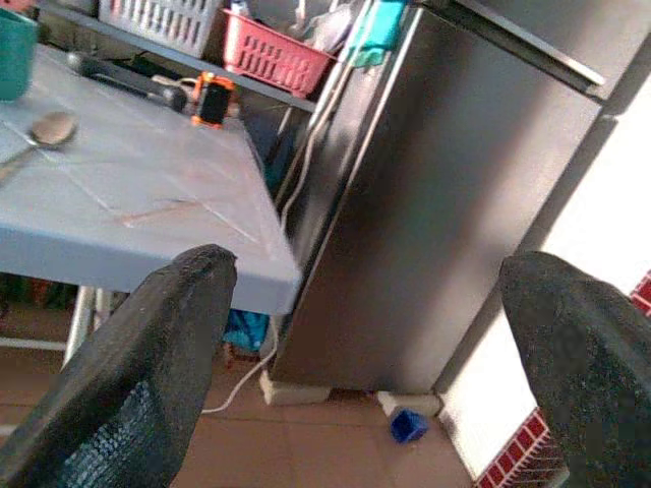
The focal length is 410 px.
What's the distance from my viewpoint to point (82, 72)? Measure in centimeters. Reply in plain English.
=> It's 73.5 cm away.
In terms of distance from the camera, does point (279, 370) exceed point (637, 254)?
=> yes
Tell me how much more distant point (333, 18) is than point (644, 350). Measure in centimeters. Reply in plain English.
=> Around 95.2 cm, I think.
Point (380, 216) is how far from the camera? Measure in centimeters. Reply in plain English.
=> It's 98.6 cm away.
